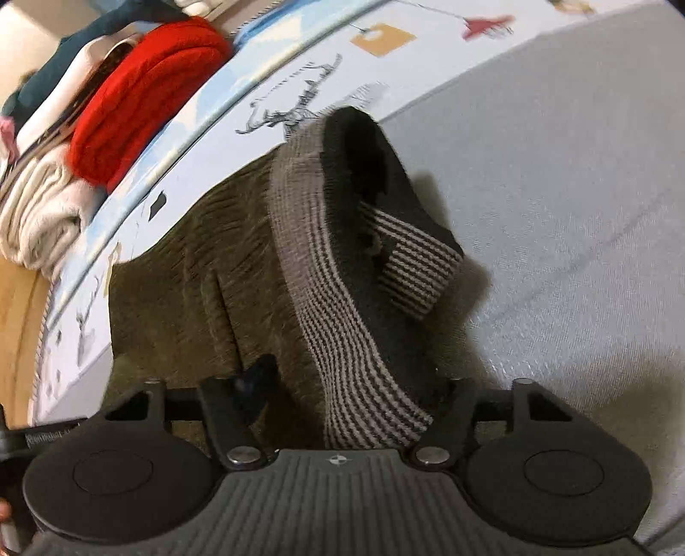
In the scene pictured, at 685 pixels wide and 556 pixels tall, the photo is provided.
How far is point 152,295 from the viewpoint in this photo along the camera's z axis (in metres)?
0.223

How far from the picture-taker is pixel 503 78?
0.676 feet

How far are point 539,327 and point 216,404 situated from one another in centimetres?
14.7

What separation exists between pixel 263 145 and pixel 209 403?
349 millimetres

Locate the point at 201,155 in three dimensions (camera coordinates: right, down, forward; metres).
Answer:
(-0.230, -0.218, 0.463)

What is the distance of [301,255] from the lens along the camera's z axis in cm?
11.7

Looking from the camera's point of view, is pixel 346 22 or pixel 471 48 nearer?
pixel 471 48

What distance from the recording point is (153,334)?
220 millimetres

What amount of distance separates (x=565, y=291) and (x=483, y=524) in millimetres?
141

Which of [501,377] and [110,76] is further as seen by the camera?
[110,76]

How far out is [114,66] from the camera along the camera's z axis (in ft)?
1.880

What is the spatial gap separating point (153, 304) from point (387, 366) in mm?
209

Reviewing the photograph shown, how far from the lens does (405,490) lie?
0.047 meters

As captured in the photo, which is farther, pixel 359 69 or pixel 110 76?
pixel 110 76

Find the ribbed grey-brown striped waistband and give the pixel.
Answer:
(326, 300)

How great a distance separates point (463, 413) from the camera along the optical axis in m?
0.073

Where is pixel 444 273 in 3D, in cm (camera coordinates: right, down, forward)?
(4.1, -0.5, 12.3)

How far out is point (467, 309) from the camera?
16.3 cm
